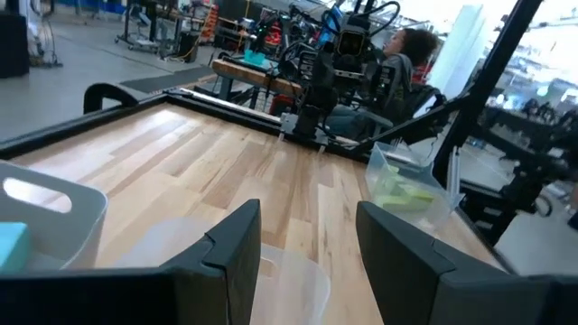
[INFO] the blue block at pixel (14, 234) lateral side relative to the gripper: left
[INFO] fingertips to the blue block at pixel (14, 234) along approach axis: 92mm
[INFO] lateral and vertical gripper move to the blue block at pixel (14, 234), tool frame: 220mm left and 69mm down
